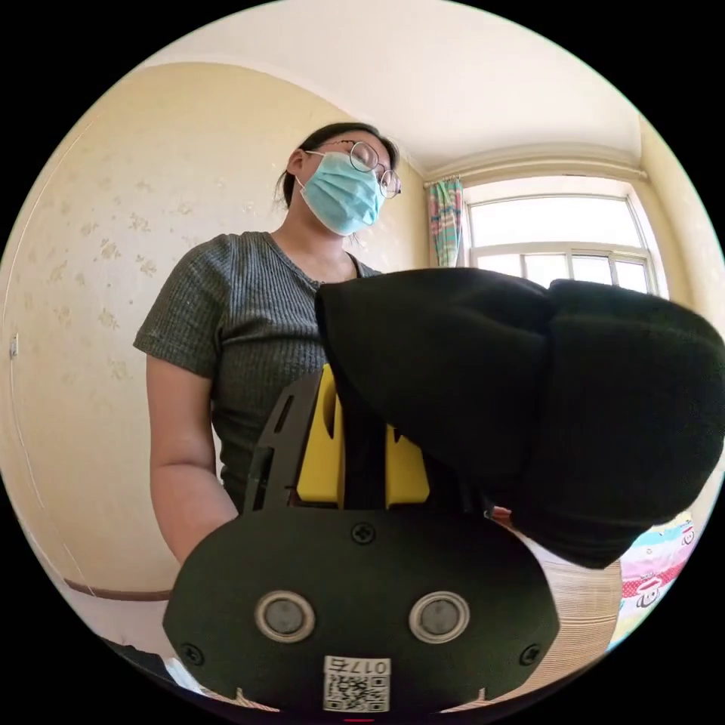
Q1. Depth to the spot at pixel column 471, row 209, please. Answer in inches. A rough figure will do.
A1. Approx. 64 in

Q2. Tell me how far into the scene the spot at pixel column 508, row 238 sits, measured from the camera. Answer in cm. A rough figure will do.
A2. Approx. 144 cm

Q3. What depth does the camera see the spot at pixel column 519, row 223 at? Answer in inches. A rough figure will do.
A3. Approx. 53 in

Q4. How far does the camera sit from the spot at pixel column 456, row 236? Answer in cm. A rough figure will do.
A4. Approx. 150 cm

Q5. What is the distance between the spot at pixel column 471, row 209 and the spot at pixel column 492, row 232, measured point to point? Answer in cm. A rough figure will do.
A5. Approx. 38 cm

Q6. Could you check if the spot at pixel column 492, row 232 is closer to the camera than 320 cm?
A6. Yep

